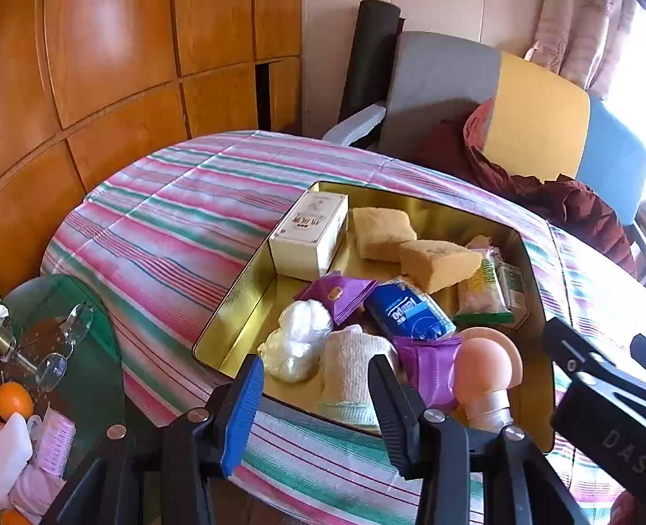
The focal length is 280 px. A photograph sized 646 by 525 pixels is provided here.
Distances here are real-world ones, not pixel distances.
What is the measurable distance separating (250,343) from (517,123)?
3.430 feet

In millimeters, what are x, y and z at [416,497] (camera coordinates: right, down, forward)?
(70, 167, 144)

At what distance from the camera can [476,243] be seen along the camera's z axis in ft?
1.041

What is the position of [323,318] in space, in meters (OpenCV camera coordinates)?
(0.001, 0.045, 0.223)

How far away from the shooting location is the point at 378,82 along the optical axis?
939mm

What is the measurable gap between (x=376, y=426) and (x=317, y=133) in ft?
4.740

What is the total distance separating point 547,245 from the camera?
1.206 feet

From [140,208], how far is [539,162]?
3.790 ft

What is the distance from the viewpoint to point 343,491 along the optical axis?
5.96 inches

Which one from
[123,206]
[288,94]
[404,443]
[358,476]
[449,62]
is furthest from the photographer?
[288,94]

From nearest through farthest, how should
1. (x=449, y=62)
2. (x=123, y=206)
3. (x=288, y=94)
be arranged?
(x=123, y=206)
(x=449, y=62)
(x=288, y=94)

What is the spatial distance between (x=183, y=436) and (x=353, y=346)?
0.147 meters

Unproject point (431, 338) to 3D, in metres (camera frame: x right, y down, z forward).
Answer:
(0.088, 0.060, 0.211)

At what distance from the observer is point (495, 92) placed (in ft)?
2.333

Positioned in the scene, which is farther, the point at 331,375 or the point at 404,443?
the point at 331,375

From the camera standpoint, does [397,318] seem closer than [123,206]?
Yes

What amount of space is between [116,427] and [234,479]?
5.82 inches

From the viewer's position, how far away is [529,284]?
241 mm

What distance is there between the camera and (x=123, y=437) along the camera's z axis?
2.12 inches

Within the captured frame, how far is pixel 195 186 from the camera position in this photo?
45.0cm

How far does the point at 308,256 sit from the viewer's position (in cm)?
26.6

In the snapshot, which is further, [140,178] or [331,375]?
[140,178]

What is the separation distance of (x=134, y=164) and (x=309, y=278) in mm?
555
